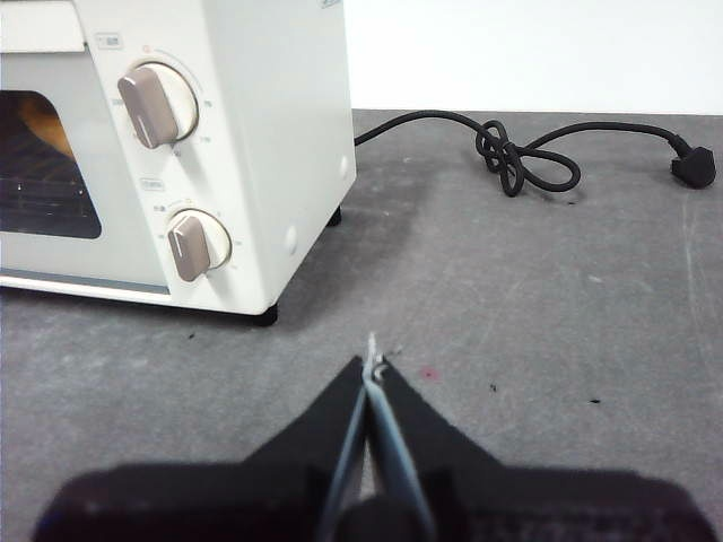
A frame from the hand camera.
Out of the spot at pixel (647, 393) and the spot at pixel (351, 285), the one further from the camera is the spot at pixel (351, 285).
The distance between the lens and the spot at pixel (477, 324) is 33.1 centimetres.
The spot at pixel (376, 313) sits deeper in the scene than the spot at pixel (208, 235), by 6.9 centimetres.
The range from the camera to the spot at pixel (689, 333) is 31.3 centimetres.
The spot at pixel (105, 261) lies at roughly 31.5 centimetres from the camera.
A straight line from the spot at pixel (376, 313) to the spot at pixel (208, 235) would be 12.5 centimetres long.
